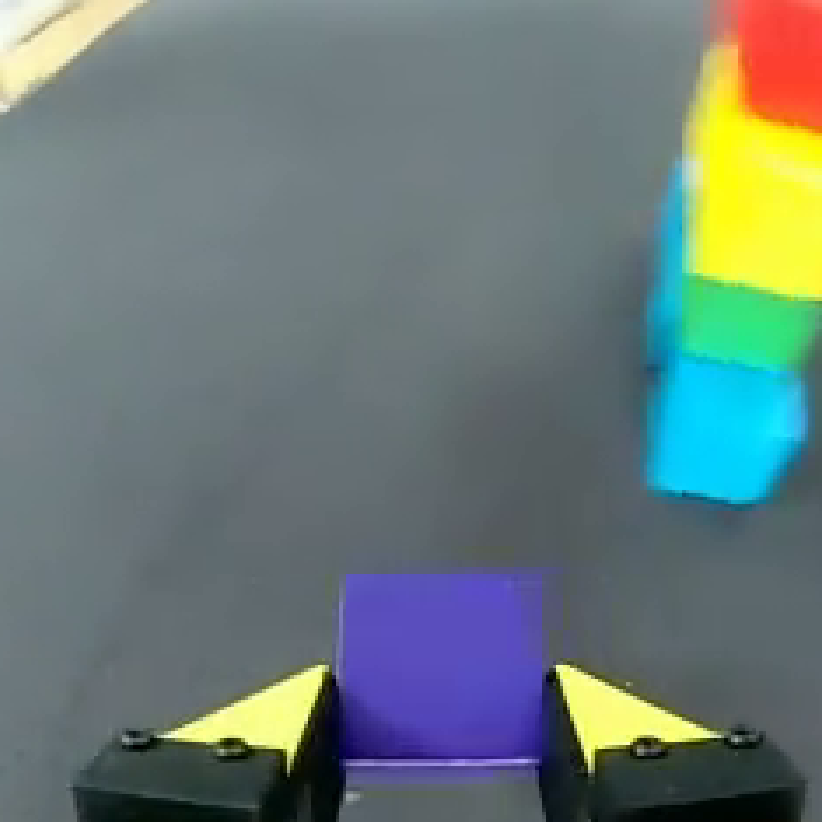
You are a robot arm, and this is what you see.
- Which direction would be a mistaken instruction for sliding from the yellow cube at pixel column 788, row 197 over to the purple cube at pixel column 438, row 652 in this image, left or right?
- Right
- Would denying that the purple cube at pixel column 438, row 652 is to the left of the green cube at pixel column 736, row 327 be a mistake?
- Yes
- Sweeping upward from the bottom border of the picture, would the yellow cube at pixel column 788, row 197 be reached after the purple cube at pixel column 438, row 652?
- Yes
